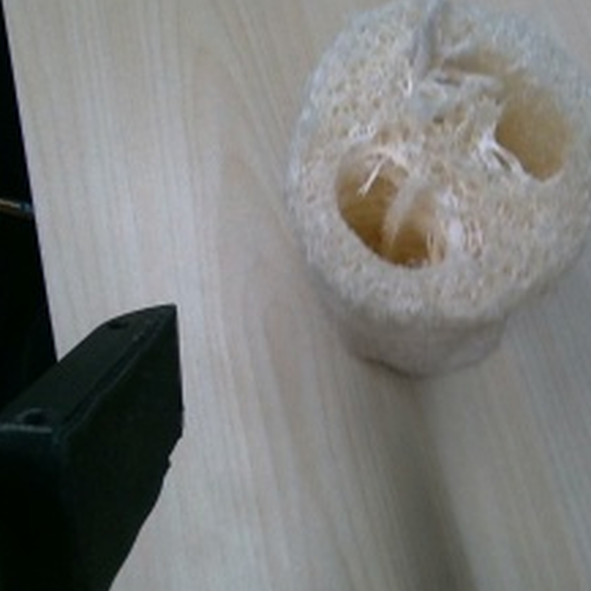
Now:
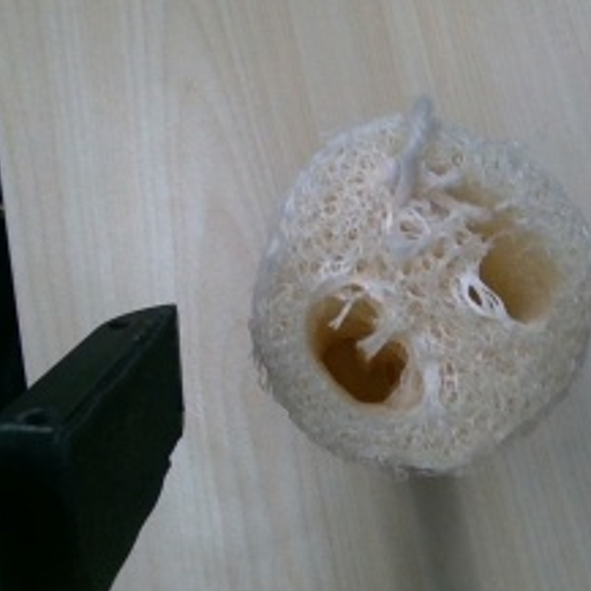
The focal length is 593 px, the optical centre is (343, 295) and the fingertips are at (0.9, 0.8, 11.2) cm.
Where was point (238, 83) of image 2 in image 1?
[248, 43]
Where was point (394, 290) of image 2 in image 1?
[417, 151]
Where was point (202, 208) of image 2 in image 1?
[220, 161]
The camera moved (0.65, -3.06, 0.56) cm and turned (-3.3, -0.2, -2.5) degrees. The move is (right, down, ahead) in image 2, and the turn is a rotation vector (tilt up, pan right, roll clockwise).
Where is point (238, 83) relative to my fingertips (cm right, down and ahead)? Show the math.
Same point in image 1: (248, 43)
Lens distortion: small
With the camera's turn undone = (248, 43) rotated by (3.3, 0.2, 2.5) degrees = (260, -2)
Parallax in y = -2 − 83 = -85 px
Pixels from centre = -2 − 295 = -297 px
Depth = (focal length × move down − pixels from centre × move ahead) / parallax = (593 × (-3.06) − (-297) × 0.56) / (-85) = (-1814.58 − (-166.32)) / (-85) = -1648.26 / (-85) = 19.4 cm
Right of the camera = (x − centre x) × depth / focal length = (238 − 343) × 19.4 / 593 = -3.4 cm
Down from the camera = (y − centre y) × depth / focal length = (83 − 295) × 19.4 / 593 = -6.9 cm
Offset = (right, down, depth) − fingertips = (-3.4, -6.9, 19.4) − (0.9, 0.8, 11.2) = (-4.3, -7.7, 8.2) cm
Is that point where the fingertips would close? no
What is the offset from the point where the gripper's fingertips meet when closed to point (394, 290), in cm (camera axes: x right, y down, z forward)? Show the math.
Same point in image 1: (417, 151)
Lens distortion: small
With the camera's turn undone = (417, 151) rotated by (3.3, 0.2, 2.5) degrees = (427, 118)
Parallax in y = 118 − 290 = -172 px
Pixels from centre = 118 − 295 = -177 px
Depth = (focal length × move down − pixels from centre × move ahead) / parallax = (593 × (-3.06) − (-177) × 0.56) / (-172) = (-1814.58 − (-99.12)) / (-172) = -1715.46 / (-172) = 10.0 cm
Right of the camera = (x − centre x) × depth / focal length = (394 − 343) × 10.0 / 593 = 0.9 cm
Down from the camera = (y − centre y) × depth / focal length = (290 − 295) × 10.0 / 593 = -0.1 cm
Offset = (right, down, depth) − fingertips = (0.9, -0.1, 10.0) − (0.9, 0.8, 11.2) = (0.0, -0.9, -1.2) cm
Is that point where the fingertips would close? maybe
